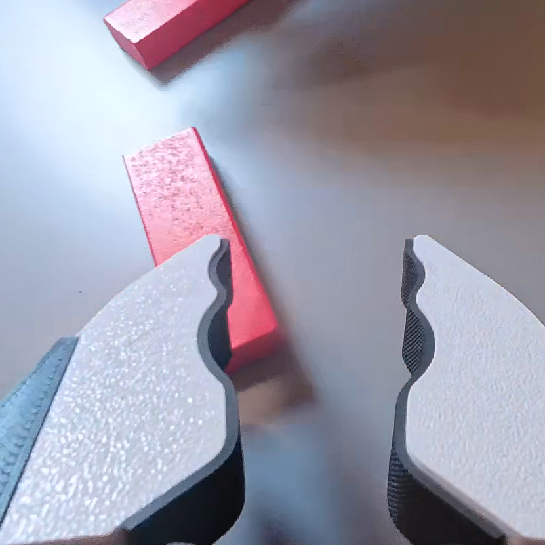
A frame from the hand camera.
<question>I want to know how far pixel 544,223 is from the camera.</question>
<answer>Approximately 16.5 centimetres.</answer>
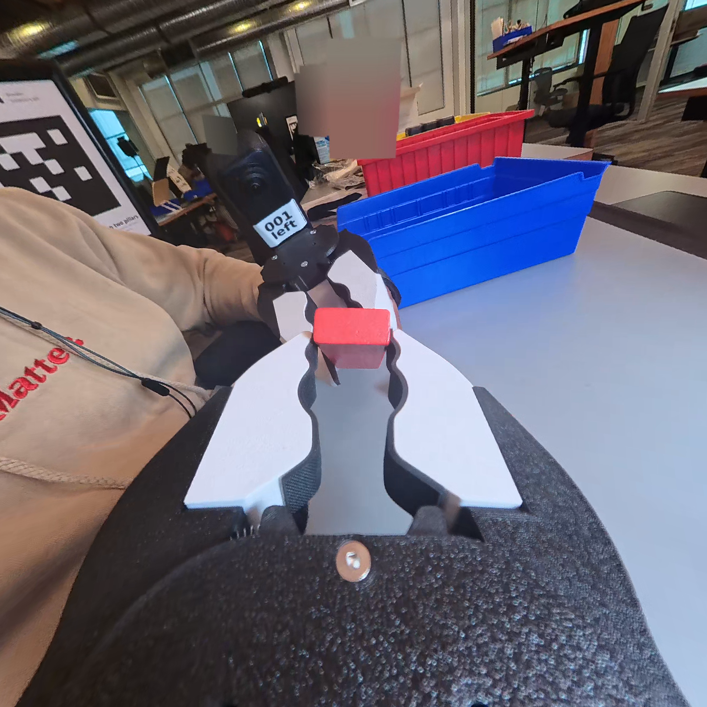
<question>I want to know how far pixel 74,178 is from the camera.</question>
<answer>Approximately 54.2 centimetres.</answer>
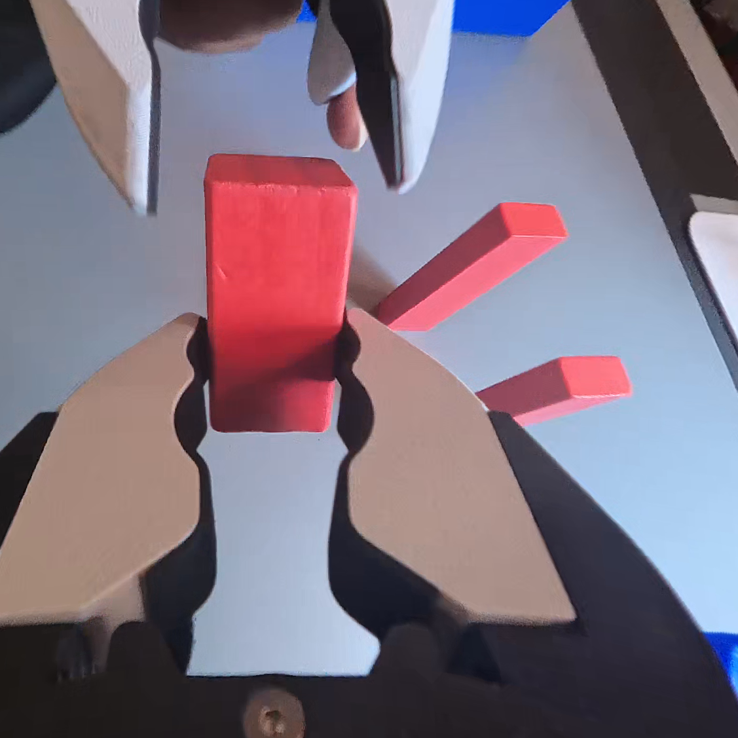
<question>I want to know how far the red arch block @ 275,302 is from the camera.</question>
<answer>Approximately 11.0 centimetres.</answer>
